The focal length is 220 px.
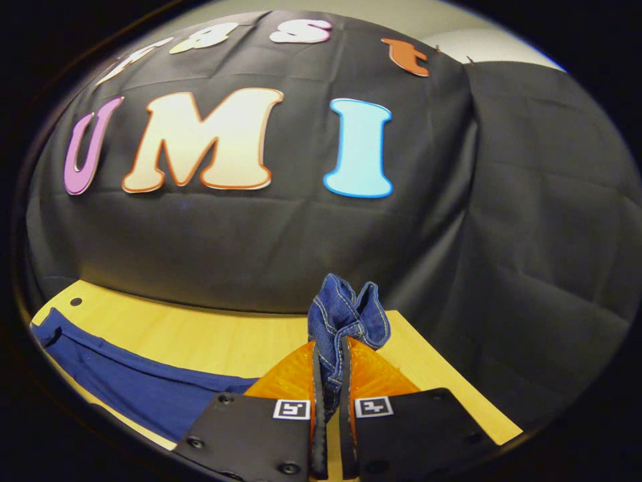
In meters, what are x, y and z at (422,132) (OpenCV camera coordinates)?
(0.281, -0.352, 0.486)

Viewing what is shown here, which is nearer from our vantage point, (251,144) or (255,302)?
(251,144)

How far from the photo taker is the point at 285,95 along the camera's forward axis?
0.386 m

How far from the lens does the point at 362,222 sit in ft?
1.695

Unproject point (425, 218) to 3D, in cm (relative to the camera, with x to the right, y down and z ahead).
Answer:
(30.6, -7.6, 57.1)

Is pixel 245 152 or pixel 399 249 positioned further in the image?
pixel 399 249

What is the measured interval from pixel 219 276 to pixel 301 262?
0.728ft

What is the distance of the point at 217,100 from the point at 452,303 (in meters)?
1.044

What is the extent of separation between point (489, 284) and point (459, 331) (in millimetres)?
254

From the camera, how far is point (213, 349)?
39.1 cm

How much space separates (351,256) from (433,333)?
61.3 centimetres

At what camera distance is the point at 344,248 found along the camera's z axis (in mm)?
530

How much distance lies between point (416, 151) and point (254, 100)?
438 millimetres

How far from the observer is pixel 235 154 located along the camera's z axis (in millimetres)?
407

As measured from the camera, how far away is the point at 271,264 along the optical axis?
514 mm

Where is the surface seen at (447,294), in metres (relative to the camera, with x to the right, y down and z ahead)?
(0.486, 0.235, 0.700)

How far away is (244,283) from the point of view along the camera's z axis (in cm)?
52.2

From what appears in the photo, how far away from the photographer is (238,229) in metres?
0.466

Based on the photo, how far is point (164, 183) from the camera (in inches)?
15.17

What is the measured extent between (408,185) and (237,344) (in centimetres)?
62.8
